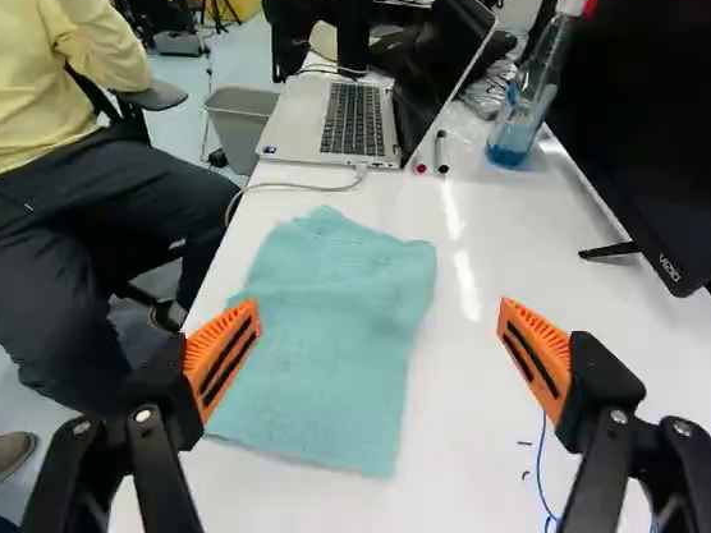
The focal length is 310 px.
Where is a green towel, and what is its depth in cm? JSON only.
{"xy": [324, 329], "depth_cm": 26.2}
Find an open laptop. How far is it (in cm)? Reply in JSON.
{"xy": [352, 118], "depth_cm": 55.8}
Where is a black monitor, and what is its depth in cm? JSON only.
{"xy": [680, 100], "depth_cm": 31.2}
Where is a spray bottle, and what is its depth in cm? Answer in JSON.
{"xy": [524, 104], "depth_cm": 45.6}
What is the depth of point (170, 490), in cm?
8.3
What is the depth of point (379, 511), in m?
0.203
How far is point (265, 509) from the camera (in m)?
0.197
